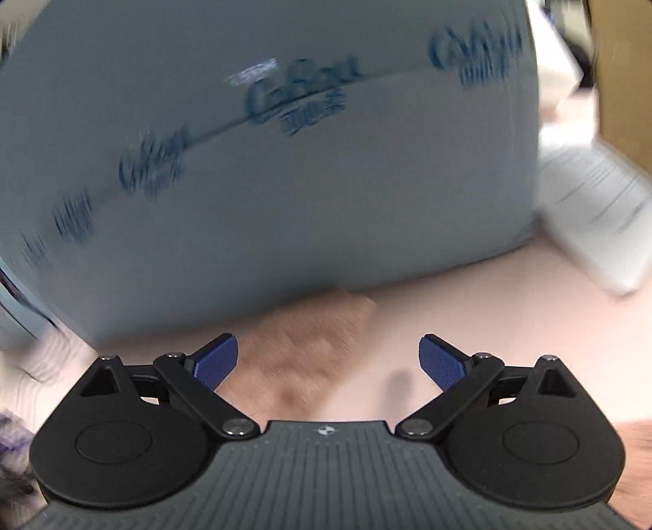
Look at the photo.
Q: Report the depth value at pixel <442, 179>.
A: The distance from the camera to pixel <442, 179> is 14 centimeters.
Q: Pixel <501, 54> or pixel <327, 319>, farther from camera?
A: In terms of distance to the camera, between pixel <501, 54> and pixel <327, 319> the larger belongs to pixel <327, 319>.
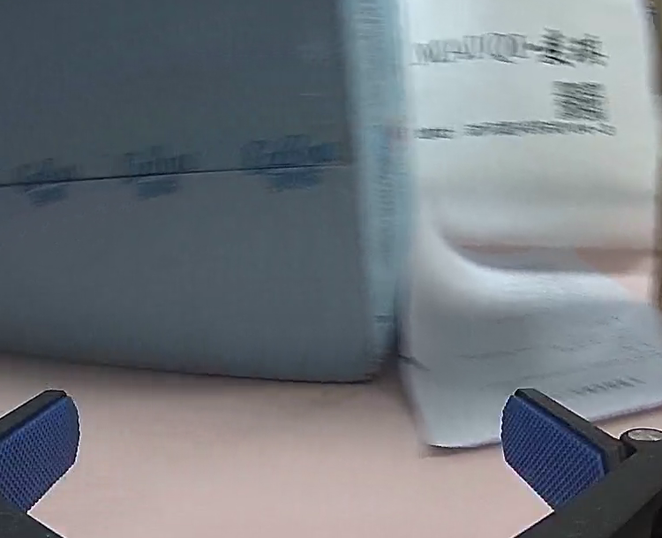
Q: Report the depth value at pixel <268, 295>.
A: The distance from the camera to pixel <268, 295> is 40 centimeters.
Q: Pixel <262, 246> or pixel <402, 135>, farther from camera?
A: In terms of distance to the camera, between pixel <262, 246> and pixel <402, 135> the larger belongs to pixel <402, 135>.
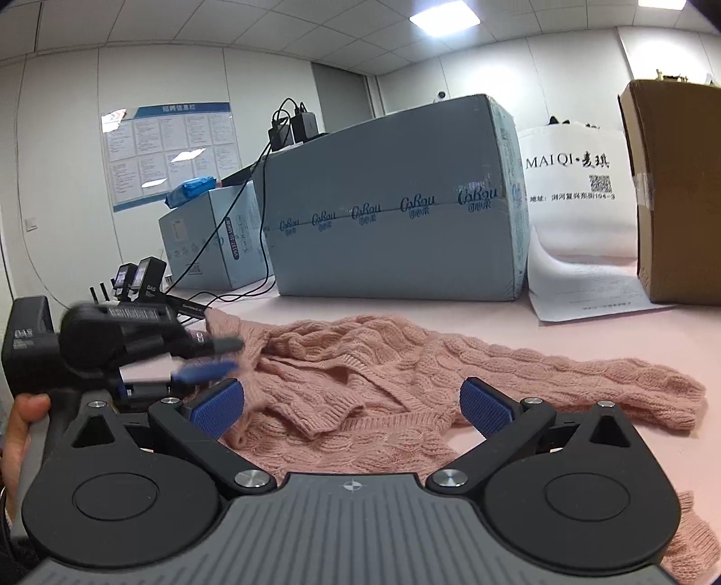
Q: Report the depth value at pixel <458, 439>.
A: The distance from the camera to pixel <458, 439> is 21 centimeters.
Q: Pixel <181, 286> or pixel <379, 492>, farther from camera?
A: In terms of distance to the camera, between pixel <181, 286> and pixel <379, 492> the larger belongs to pixel <181, 286>.
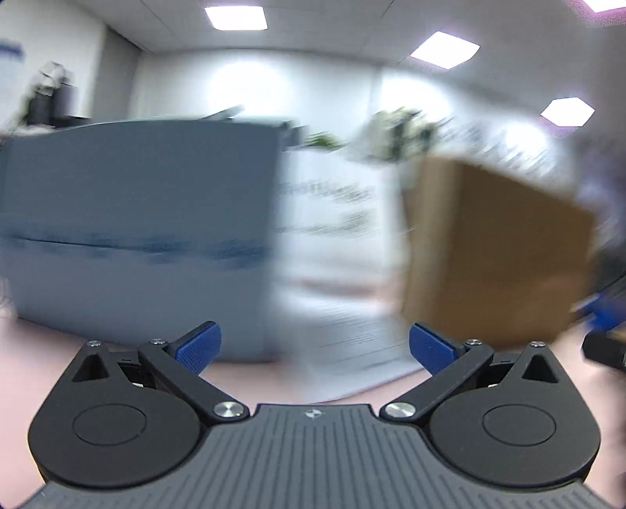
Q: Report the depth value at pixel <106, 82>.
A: The distance from the camera to pixel <106, 82> is 247 centimeters.
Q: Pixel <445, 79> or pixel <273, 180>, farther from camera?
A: In terms of distance to the camera, between pixel <445, 79> and pixel <273, 180> the larger belongs to pixel <445, 79>.
